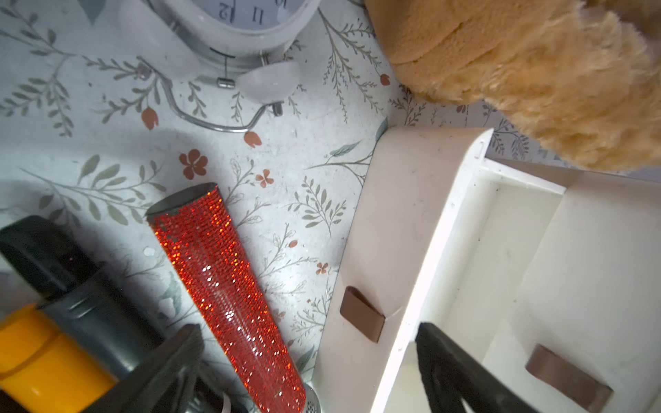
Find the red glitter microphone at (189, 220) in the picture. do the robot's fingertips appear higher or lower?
Lower.
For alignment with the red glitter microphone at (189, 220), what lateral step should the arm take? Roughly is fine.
Left by 6 centimeters.
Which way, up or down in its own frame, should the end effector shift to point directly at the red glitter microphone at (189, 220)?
Up.
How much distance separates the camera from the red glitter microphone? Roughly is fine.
~12 centimeters.
